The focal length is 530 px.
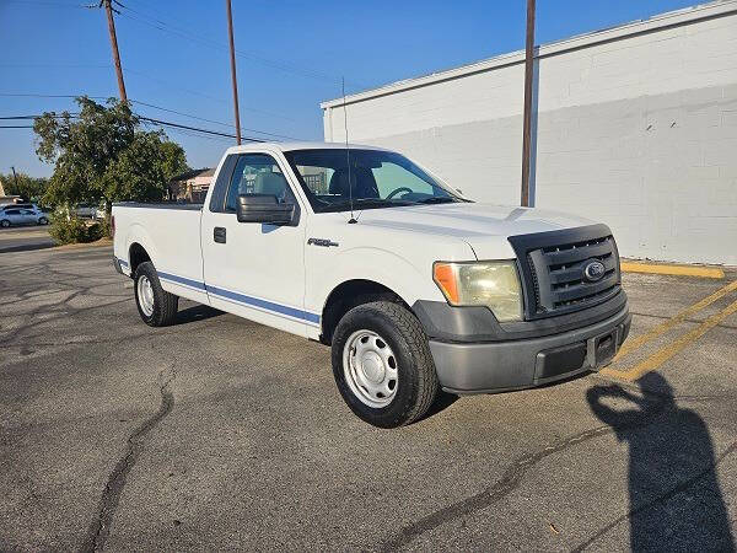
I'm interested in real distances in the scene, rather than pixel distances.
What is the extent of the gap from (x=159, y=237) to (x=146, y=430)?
8.89ft

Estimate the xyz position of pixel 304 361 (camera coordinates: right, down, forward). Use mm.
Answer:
(-578, 765, 4773)

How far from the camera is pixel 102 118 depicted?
1855 centimetres

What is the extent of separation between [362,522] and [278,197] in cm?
257

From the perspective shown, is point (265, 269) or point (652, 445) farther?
point (265, 269)

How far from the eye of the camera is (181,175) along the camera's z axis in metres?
56.2

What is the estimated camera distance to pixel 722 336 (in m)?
5.20

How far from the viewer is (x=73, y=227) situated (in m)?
19.3

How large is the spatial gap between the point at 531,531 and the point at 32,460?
284 cm

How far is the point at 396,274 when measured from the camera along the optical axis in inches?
126

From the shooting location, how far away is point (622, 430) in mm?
3324

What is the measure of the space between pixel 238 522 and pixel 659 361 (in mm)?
3692

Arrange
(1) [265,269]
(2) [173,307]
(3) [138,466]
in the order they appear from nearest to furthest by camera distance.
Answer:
(3) [138,466]
(1) [265,269]
(2) [173,307]

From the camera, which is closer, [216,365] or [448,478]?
[448,478]

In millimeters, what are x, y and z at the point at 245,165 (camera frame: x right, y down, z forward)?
(-1089, -981, 4703)

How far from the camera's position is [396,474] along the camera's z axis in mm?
2910

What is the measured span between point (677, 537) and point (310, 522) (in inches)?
64.4

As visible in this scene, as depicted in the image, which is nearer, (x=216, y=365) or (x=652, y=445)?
(x=652, y=445)

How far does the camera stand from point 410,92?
1330 centimetres

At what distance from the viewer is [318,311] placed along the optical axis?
3842 millimetres

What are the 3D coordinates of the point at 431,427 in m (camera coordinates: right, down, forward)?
(0.41, 0.98, 3.46)

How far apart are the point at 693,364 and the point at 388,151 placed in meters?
3.22

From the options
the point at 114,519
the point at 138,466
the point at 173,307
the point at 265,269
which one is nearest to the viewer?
the point at 114,519
